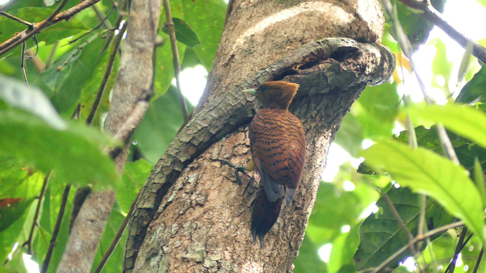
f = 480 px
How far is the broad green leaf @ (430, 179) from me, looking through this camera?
50 centimetres.
